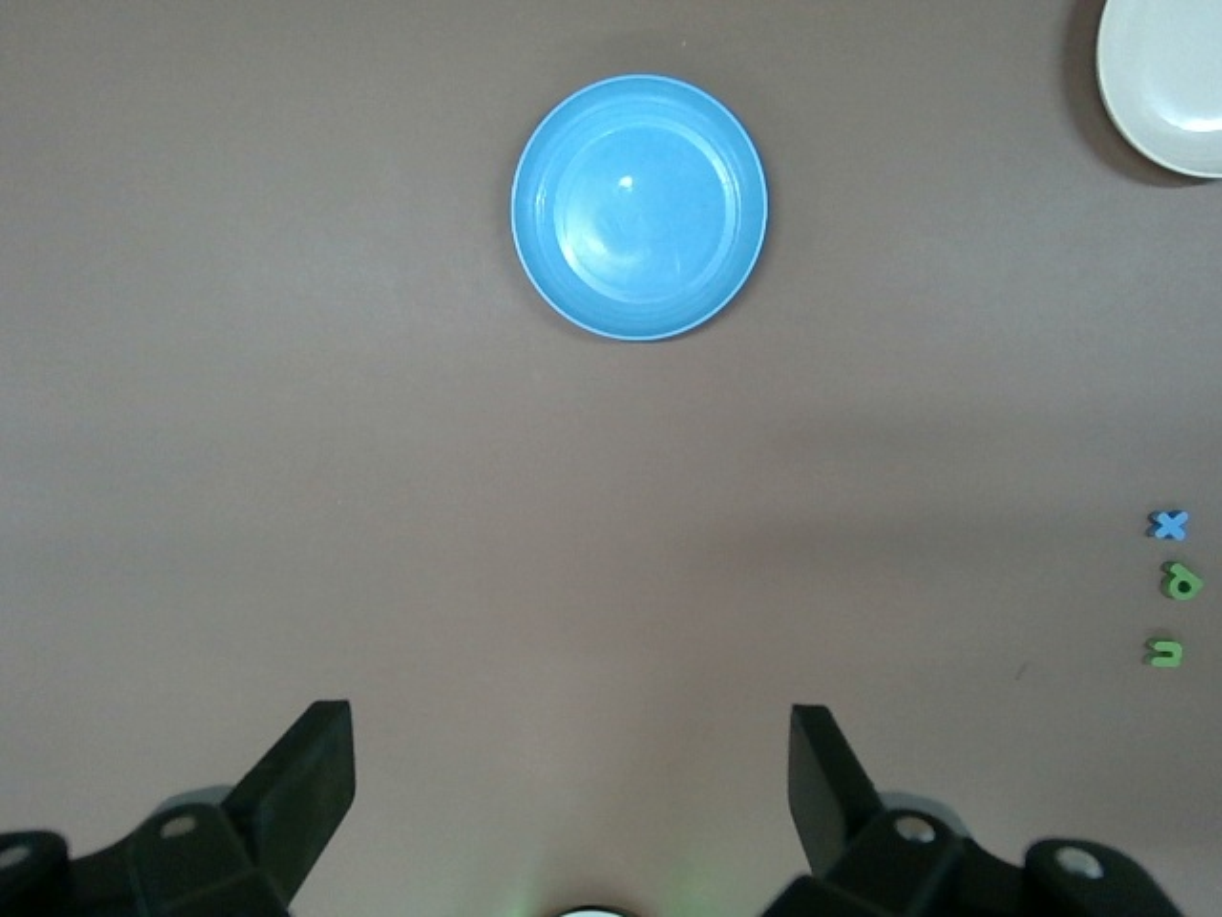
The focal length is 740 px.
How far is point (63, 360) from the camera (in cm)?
63.6
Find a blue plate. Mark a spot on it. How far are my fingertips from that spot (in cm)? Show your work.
Where the fingertips would meet: at (570, 746), depth: about 16.4 cm
Blue plate: at (638, 209), depth: about 59.0 cm
Forward = object depth - fingertip depth = 59.0 - 16.4 = 42.6 cm
Right of the fingertips: about 2.8 cm
Down from the fingertips: about -26.8 cm
Total distance = sqrt(forward^2 + right^2 + down^2) = sqrt(42.6^2 + 2.8^2 + (-26.8)^2) = 50.4 cm
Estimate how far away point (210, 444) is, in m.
0.644
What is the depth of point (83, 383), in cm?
63.8
